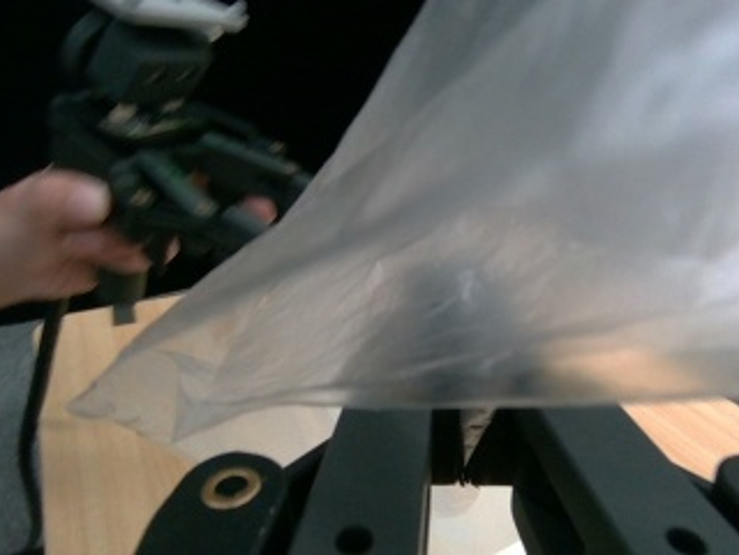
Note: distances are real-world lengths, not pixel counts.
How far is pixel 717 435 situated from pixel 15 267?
22.26 inches

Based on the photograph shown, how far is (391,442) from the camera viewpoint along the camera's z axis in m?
0.061

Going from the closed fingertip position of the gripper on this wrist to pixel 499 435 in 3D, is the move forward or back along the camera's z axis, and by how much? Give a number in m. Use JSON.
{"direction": "back", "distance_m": 0.033}

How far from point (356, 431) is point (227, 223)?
15.2 centimetres

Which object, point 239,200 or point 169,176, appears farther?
point 239,200

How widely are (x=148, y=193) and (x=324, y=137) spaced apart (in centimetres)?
111.5

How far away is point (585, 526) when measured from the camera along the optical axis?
5.2 cm

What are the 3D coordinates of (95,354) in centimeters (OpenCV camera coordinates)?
(-25.5, 7.2, 48.6)

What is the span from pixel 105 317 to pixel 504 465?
1.779 feet

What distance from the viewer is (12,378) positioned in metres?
1.330

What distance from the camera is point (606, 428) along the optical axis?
6.2 cm

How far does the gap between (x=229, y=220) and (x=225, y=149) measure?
59 mm

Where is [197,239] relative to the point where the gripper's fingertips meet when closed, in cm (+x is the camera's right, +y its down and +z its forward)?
(-8.5, -2.2, 9.4)

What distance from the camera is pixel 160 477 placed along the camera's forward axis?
14.76 inches

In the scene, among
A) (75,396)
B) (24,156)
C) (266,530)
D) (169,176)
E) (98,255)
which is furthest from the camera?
(24,156)

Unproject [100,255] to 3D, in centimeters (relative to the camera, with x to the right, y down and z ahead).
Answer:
(-12.8, -1.1, 24.9)

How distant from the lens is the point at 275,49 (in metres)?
1.117

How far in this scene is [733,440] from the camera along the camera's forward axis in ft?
1.495

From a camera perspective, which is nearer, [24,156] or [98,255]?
[98,255]

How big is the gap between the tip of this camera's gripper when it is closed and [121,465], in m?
0.360

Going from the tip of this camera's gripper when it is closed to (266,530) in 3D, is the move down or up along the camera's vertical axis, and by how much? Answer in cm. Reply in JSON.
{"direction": "down", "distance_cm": 1.9}

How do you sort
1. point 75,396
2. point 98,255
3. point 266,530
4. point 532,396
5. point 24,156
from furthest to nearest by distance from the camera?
1. point 24,156
2. point 75,396
3. point 98,255
4. point 532,396
5. point 266,530

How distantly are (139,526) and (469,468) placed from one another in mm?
337

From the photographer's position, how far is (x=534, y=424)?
0.218 ft

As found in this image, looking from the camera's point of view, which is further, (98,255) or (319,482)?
(98,255)

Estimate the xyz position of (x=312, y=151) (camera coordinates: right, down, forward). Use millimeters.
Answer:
(-141, -318, 1280)

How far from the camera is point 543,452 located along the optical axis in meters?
0.063
